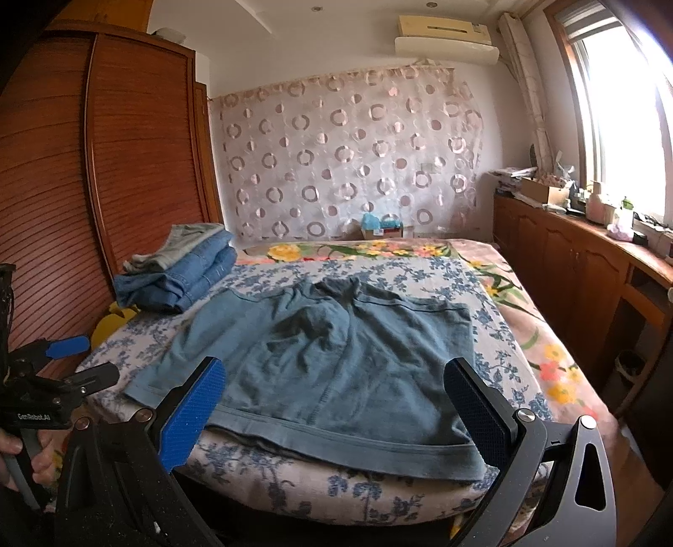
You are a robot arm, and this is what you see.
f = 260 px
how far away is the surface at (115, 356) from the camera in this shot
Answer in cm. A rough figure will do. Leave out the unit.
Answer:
24
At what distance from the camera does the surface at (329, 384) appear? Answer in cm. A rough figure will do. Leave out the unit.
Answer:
18
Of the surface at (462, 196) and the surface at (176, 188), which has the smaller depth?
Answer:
surface at (176, 188)
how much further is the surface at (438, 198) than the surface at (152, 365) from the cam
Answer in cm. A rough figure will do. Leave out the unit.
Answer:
167
